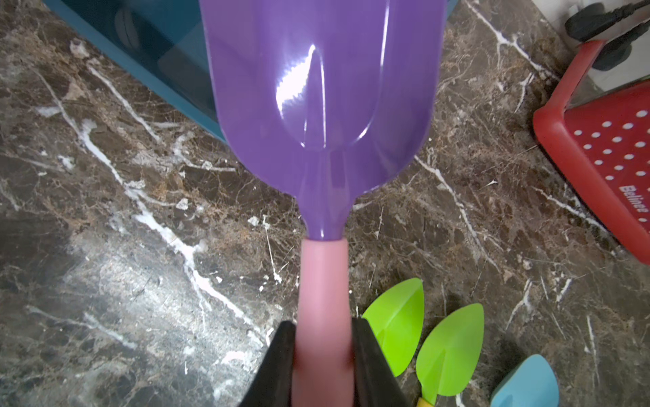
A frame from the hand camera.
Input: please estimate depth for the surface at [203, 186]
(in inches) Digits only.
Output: 8.3
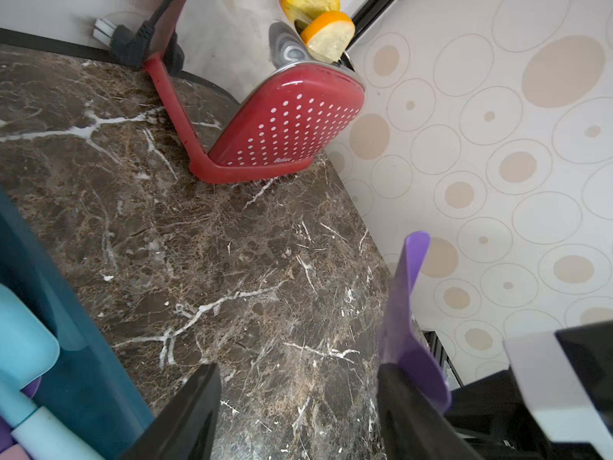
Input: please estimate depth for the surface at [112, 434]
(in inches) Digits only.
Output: 7.2
